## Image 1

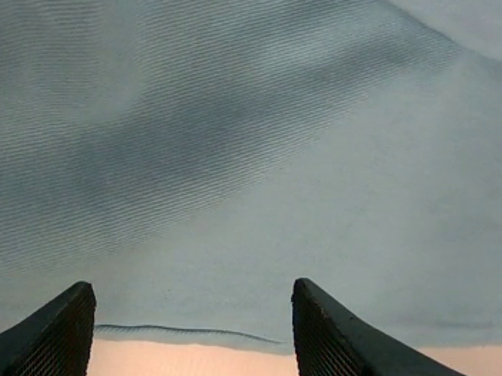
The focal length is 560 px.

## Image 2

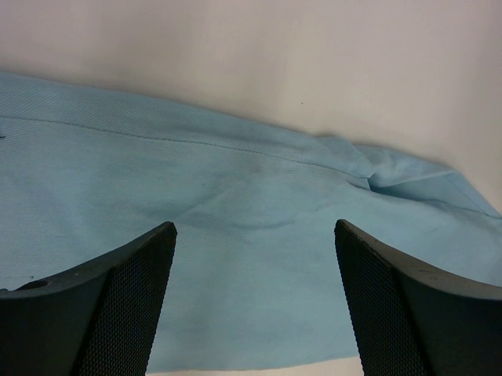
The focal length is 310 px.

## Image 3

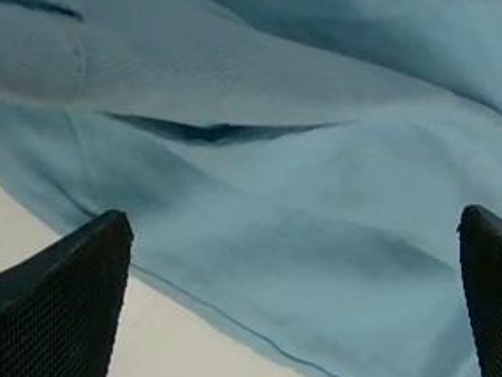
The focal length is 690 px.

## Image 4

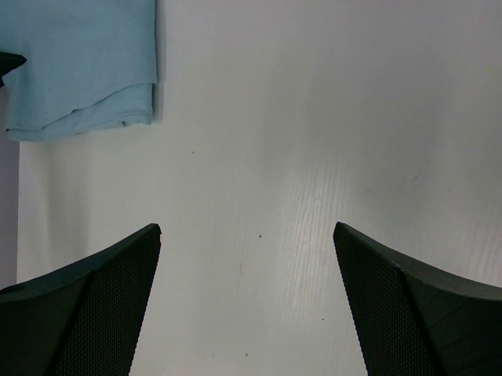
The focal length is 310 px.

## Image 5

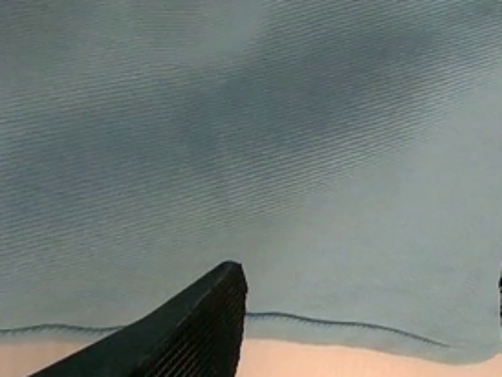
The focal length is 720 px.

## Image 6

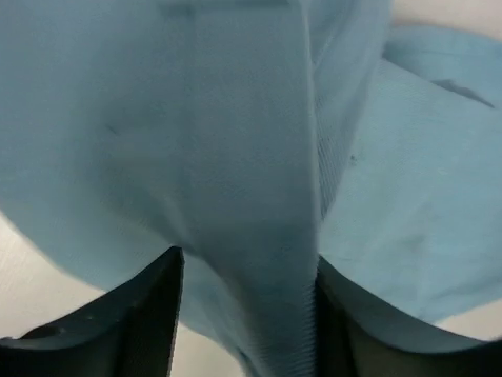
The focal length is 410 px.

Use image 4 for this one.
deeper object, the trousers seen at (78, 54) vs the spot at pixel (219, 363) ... trousers seen at (78, 54)
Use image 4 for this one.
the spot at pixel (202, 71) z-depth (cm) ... 34.8
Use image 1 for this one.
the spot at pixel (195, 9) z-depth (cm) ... 19.7
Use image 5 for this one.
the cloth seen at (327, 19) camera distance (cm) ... 21.8
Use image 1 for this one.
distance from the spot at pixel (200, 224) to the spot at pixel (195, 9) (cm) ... 8.7
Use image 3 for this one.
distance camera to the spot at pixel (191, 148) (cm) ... 24.7
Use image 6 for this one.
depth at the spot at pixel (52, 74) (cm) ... 25.0
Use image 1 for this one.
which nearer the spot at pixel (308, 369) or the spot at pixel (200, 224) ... spot at pixel (308, 369)
